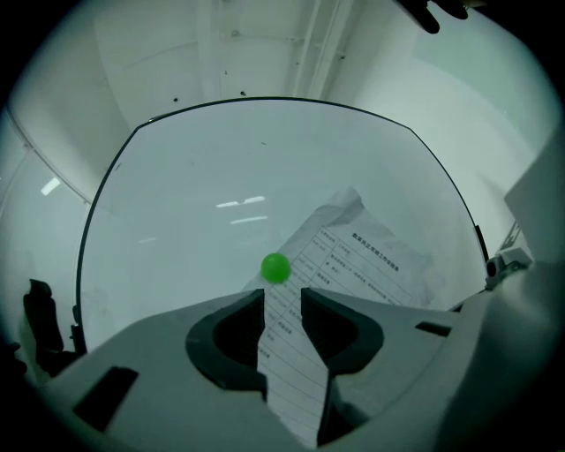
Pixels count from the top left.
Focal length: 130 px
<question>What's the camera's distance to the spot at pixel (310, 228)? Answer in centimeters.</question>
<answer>Approximately 15.8 cm</answer>
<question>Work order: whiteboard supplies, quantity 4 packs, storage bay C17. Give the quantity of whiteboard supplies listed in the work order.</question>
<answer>4 packs</answer>
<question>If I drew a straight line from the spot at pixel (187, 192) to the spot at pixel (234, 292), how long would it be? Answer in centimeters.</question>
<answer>Approximately 15.3 cm</answer>
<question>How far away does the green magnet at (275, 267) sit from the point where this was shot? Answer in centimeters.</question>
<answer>Approximately 13.5 cm</answer>
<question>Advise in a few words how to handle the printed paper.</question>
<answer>Grip gently to avoid creasing or tearing.</answer>
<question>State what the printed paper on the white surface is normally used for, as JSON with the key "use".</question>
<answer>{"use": "recording or conveying written information"}</answer>
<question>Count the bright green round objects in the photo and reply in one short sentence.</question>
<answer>There is one bright green round object.</answer>
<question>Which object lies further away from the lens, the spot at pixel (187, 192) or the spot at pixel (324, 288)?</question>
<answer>The spot at pixel (187, 192)</answer>
